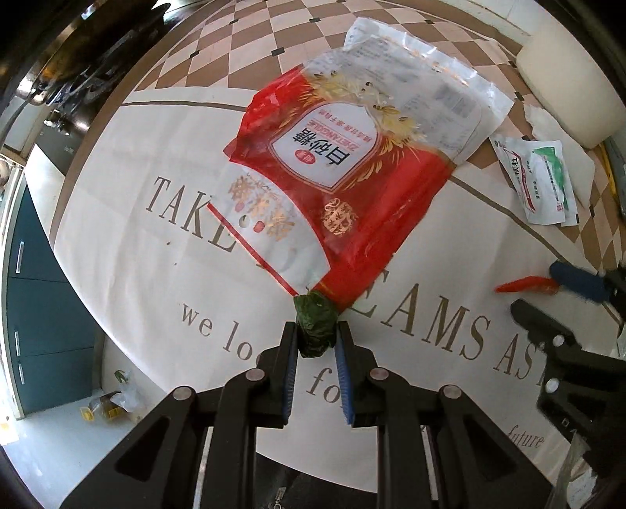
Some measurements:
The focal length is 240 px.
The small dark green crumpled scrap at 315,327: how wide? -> 20 mm
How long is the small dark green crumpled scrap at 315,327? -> 34 mm
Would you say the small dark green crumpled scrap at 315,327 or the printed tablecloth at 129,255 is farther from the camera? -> the printed tablecloth
